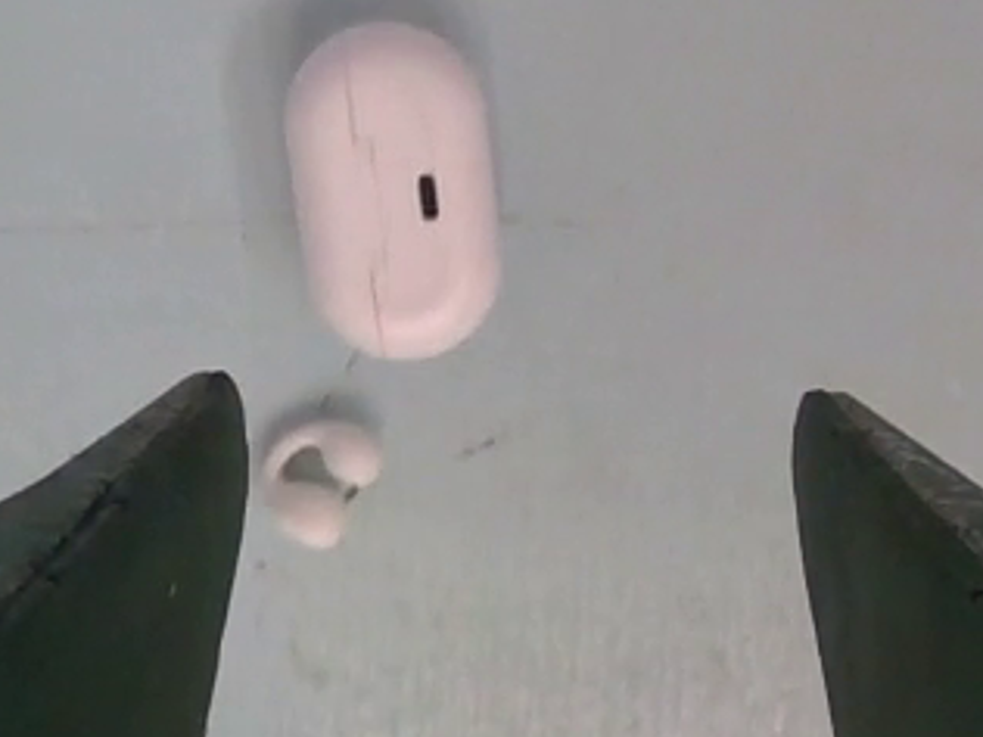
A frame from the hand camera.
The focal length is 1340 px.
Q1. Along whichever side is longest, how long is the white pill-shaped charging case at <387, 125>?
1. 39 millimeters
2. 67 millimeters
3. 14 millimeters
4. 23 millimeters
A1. 2

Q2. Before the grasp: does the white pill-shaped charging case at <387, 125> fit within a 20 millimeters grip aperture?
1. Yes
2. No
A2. 2

